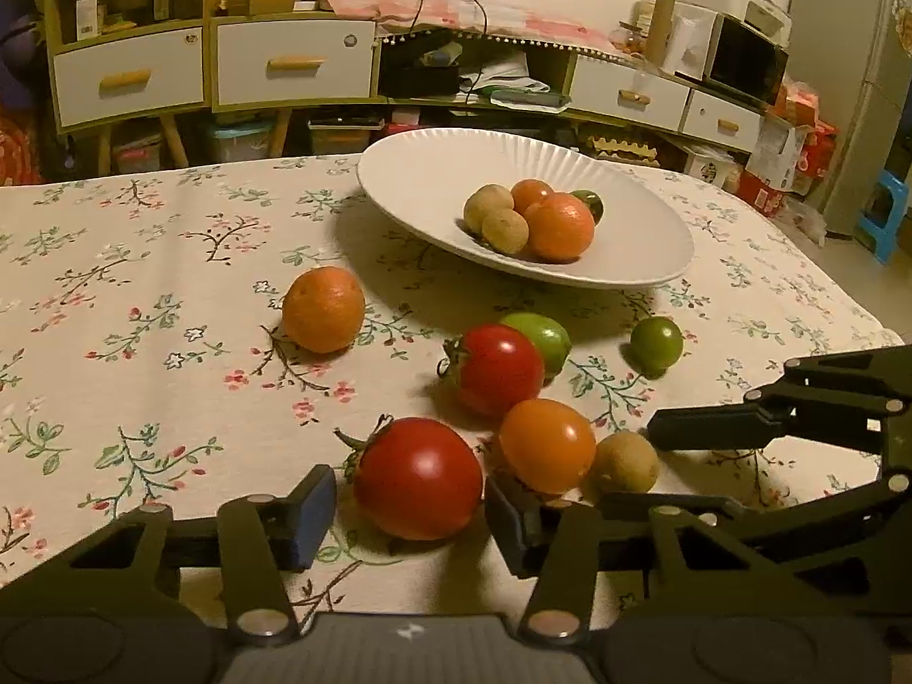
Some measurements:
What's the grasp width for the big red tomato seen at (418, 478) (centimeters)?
4.0 cm
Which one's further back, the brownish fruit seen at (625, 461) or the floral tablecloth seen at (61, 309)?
The floral tablecloth
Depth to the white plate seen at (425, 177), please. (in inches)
12.2 in
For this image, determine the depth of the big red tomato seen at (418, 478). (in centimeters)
13.9 cm
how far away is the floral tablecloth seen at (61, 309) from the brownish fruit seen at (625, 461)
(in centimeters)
27.2 cm
